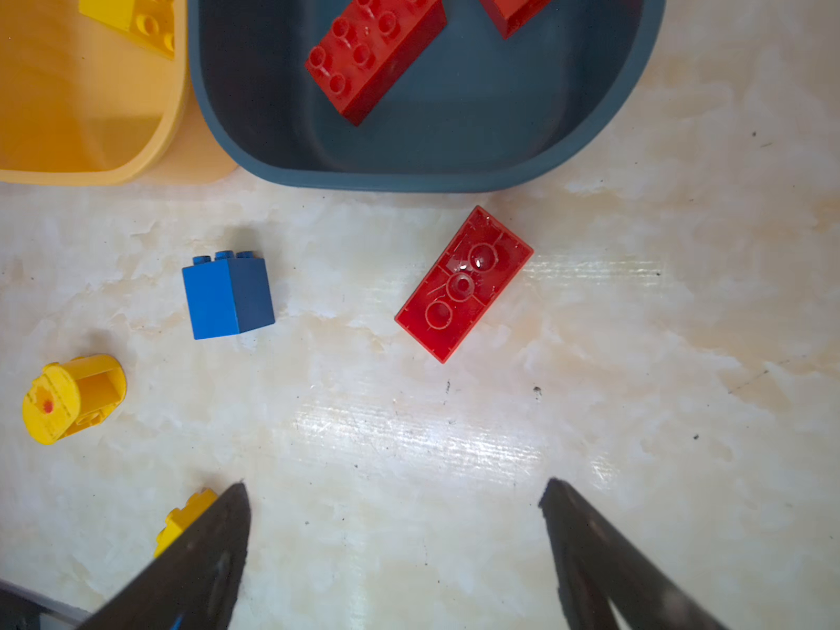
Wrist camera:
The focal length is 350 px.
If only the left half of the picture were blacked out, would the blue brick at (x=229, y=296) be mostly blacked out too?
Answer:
yes
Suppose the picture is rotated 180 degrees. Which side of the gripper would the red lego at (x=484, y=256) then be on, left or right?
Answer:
left
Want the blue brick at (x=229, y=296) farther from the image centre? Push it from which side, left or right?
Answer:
right
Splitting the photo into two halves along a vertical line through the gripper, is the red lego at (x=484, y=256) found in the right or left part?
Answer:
right
